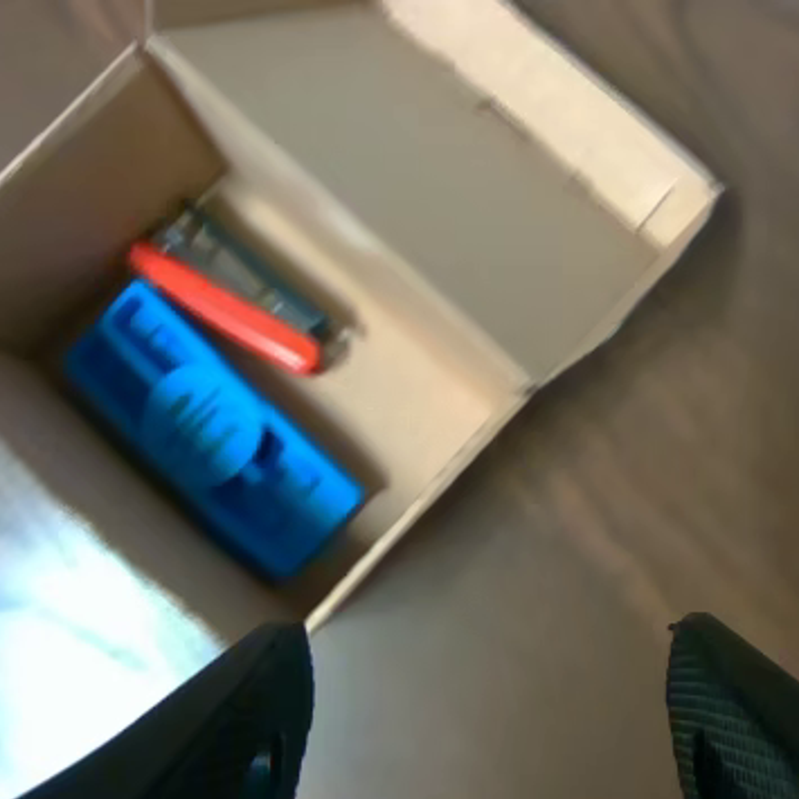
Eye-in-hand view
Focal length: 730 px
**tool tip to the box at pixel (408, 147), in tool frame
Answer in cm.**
left by 3.3, up by 4.2 and forward by 24.4

